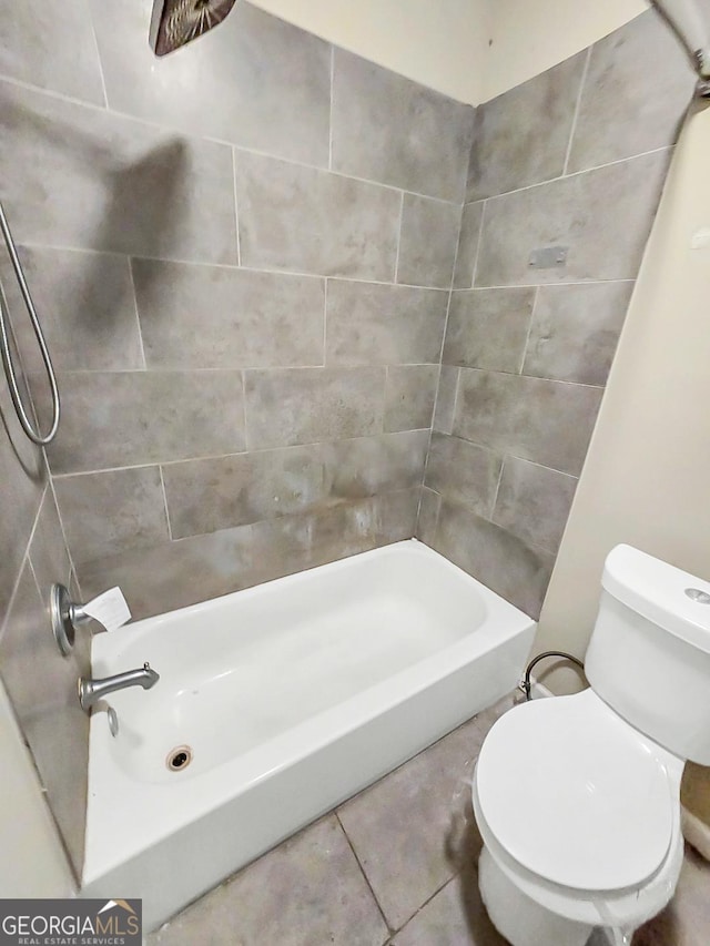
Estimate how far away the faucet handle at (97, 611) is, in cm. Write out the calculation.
Edges: (50, 619), (131, 619)
True size ≈ 19.7 cm
Size in pixels = 131 - 50 = 81 px
Focal length ≈ 380 px
Depth = focal length * true size / size in pixels = 380 * 19.7 / 81 = 92.4 cm
